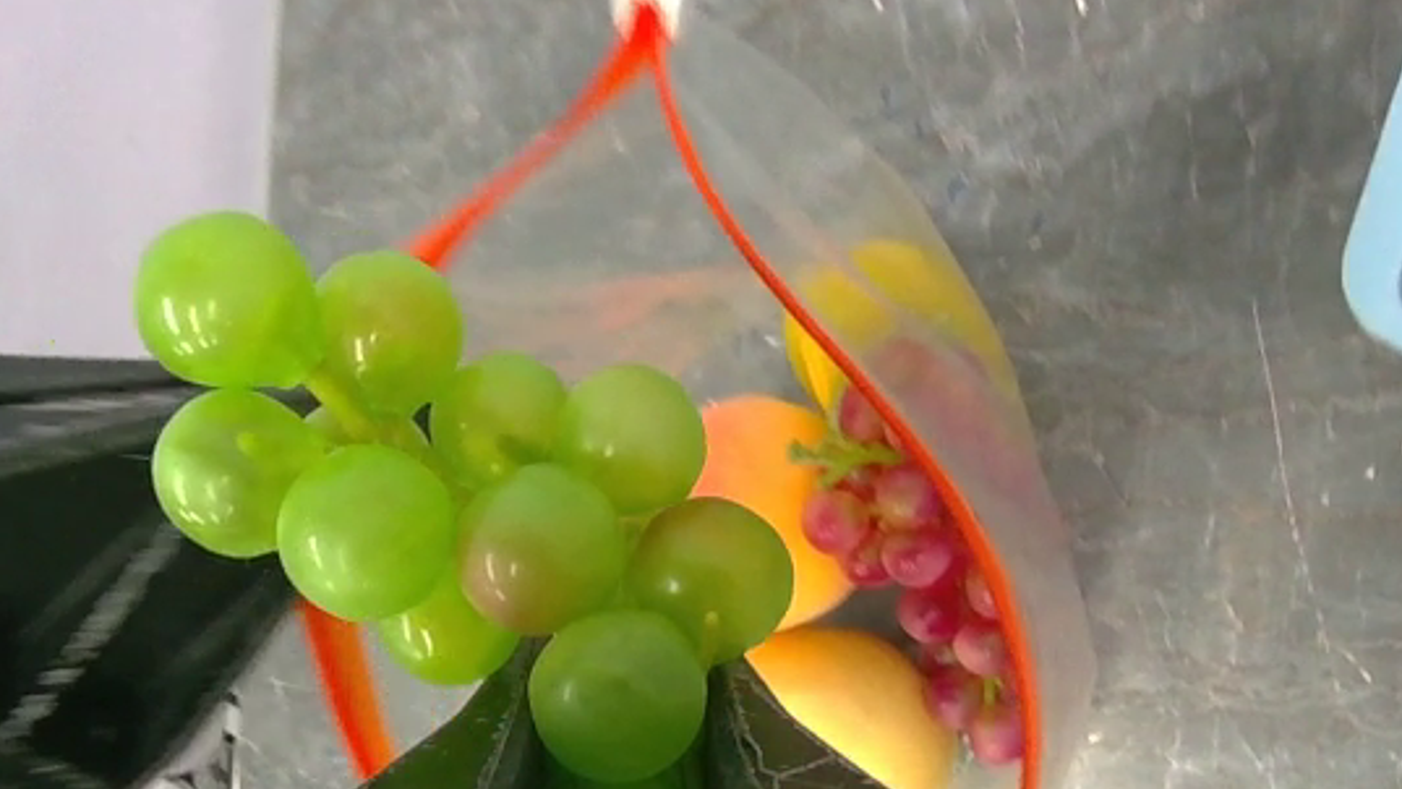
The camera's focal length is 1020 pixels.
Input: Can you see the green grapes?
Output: yes
